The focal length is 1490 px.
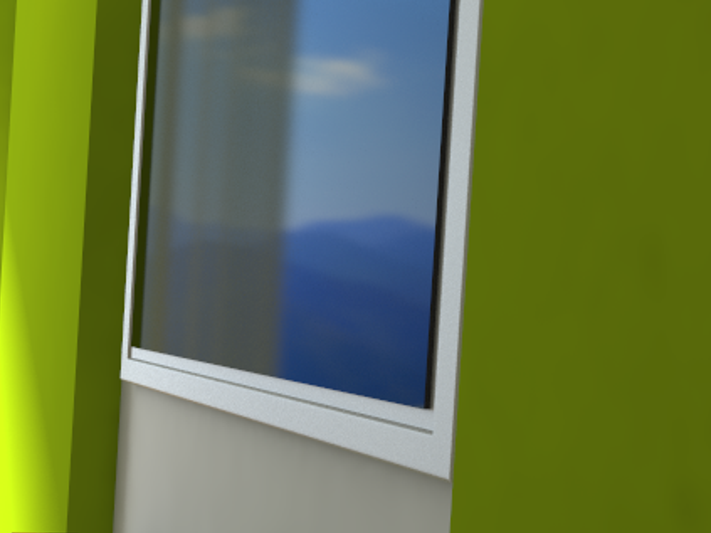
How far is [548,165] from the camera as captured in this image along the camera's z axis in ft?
4.35

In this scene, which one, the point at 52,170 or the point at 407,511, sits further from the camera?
the point at 52,170

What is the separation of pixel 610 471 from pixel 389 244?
0.65 metres

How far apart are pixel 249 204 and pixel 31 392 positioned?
1.48m

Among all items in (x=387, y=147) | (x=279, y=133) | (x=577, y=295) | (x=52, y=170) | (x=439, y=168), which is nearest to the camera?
(x=577, y=295)

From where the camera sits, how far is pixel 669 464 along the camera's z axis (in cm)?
113

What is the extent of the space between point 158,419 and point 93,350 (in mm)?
349

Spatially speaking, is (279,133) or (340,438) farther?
(279,133)

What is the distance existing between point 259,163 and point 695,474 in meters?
1.28

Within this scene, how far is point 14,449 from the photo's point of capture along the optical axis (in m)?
3.77

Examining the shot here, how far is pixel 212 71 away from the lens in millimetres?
2545

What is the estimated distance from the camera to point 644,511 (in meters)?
1.16

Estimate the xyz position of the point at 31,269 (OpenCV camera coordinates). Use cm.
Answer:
(-81, 1, 369)

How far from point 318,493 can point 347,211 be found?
402 millimetres

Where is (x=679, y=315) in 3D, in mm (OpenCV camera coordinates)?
(235, 37, 1133)

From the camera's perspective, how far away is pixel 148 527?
287cm

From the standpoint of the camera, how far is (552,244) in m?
1.31

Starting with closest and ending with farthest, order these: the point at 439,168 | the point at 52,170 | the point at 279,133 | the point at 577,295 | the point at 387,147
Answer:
the point at 577,295 < the point at 439,168 < the point at 387,147 < the point at 279,133 < the point at 52,170

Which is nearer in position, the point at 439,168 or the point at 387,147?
the point at 439,168

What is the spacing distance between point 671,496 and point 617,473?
7cm

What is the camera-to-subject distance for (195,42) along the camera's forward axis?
2654 millimetres

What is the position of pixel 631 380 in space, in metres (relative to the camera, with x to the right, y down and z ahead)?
(0.21, 0.09, 1.19)

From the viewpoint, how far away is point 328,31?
6.70ft
